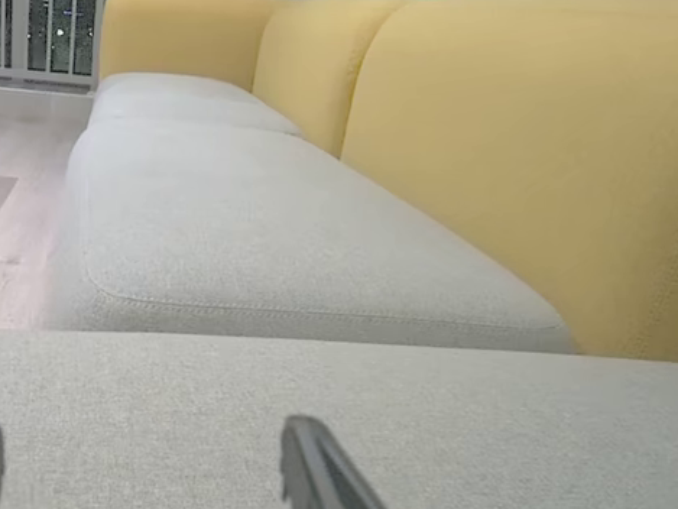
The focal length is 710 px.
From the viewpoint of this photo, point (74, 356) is 0.5 m away.
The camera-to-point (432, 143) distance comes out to 1.3 m.
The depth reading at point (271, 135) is 1.5 m.
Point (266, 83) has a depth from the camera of 2.6 m.
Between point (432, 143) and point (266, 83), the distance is 1.4 m.
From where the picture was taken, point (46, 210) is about 2.0 m away.
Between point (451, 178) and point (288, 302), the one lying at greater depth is point (451, 178).
